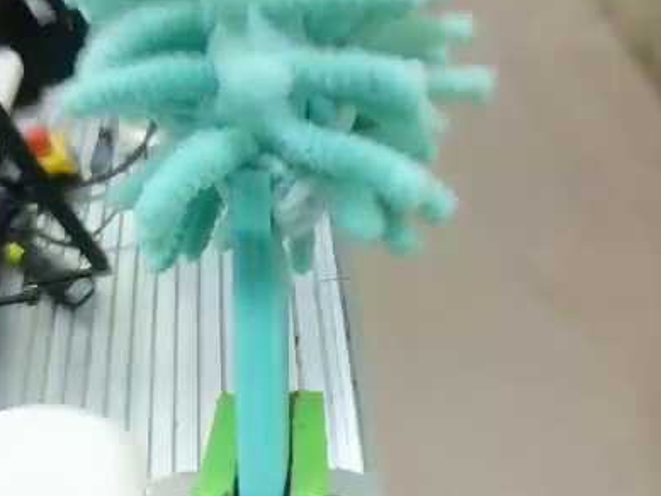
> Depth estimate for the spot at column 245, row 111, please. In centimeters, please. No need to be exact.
~9 cm
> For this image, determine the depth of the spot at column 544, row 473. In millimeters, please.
~458 mm
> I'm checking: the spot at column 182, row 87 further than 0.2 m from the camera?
No
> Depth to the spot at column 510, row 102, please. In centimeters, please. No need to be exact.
~69 cm
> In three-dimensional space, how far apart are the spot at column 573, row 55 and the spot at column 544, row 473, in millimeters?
~525 mm
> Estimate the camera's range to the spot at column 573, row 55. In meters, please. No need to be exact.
~0.73 m
